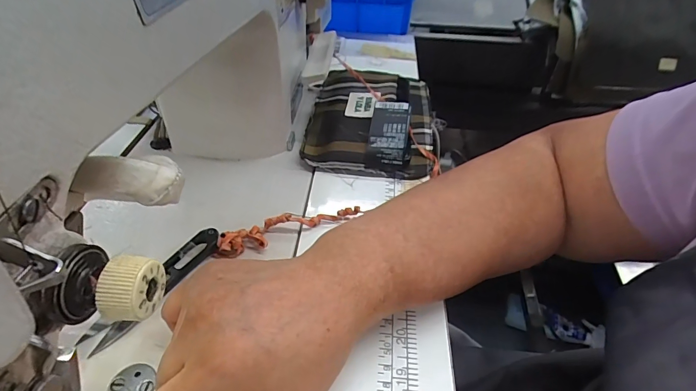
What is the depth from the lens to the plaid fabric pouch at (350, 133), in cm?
41.8
